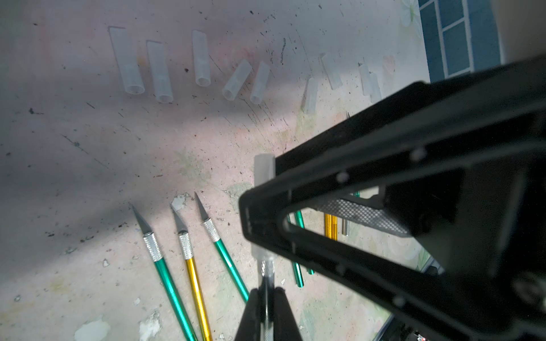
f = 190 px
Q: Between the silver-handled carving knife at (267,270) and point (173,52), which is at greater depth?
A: point (173,52)
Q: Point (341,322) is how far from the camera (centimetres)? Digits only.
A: 26.2
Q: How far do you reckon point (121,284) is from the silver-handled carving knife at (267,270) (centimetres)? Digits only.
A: 12.1
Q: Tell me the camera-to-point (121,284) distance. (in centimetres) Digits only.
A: 13.8
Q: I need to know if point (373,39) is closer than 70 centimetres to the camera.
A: Yes
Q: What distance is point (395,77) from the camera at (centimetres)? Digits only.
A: 33.0
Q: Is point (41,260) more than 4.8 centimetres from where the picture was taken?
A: Yes
